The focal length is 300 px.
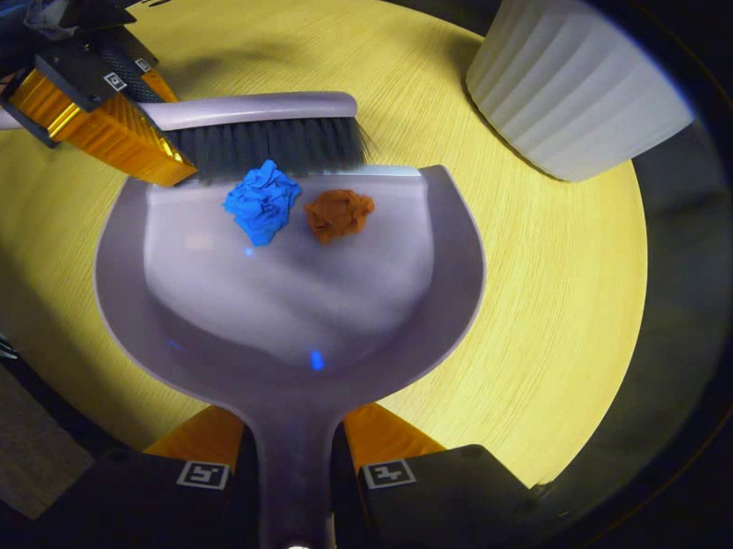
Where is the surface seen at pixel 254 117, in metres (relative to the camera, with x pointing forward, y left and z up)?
(0.145, 0.061, 0.108)

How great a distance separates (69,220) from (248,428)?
0.232m

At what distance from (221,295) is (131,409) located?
12.8cm

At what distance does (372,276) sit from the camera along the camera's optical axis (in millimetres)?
170

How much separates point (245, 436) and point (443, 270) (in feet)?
0.456

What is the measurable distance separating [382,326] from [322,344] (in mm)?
35

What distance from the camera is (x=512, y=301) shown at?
0.683 ft

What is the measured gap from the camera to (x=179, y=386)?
0.322 ft

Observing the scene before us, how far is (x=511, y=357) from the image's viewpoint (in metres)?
0.200

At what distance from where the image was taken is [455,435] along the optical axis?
182 mm

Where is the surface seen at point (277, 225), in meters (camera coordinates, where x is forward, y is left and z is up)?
(0.160, 0.050, 0.032)

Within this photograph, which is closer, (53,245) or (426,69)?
(53,245)

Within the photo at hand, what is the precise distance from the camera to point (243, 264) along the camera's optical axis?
6.14 inches

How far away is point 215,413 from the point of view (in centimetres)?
10.1

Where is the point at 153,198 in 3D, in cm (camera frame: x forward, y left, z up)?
(14.7, 13.4, 5.6)

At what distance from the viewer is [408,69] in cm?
23.7

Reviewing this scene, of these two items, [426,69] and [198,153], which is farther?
[426,69]

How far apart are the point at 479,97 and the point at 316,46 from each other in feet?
0.585

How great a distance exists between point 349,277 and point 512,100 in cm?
21.8

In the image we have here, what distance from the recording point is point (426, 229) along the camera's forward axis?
183 millimetres

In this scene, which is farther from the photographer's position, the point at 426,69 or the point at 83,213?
the point at 426,69
